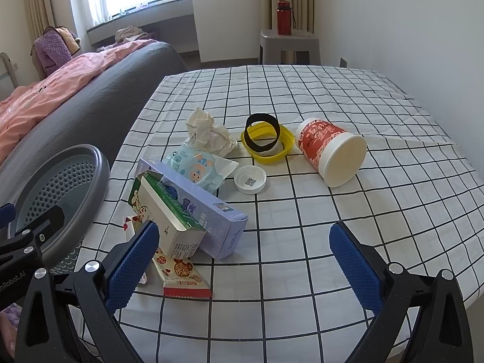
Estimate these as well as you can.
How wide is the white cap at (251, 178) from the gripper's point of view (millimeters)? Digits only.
40
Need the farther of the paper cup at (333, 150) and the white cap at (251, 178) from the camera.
white cap
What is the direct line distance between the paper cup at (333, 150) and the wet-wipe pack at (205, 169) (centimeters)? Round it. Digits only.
15
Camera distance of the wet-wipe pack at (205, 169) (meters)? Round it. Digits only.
0.25
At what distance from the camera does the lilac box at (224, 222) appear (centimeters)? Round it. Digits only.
18
